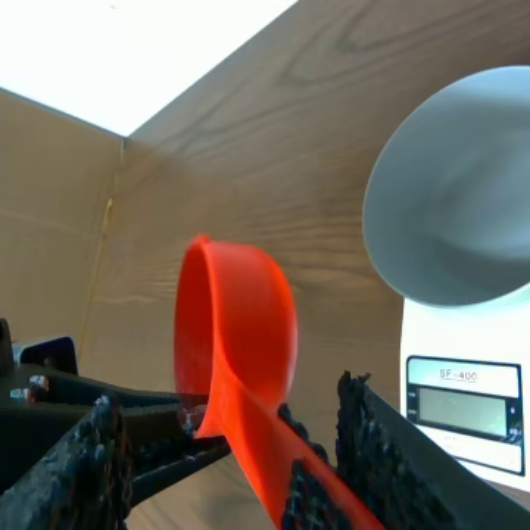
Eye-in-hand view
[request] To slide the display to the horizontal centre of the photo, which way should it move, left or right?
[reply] left
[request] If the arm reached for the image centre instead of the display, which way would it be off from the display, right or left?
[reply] left
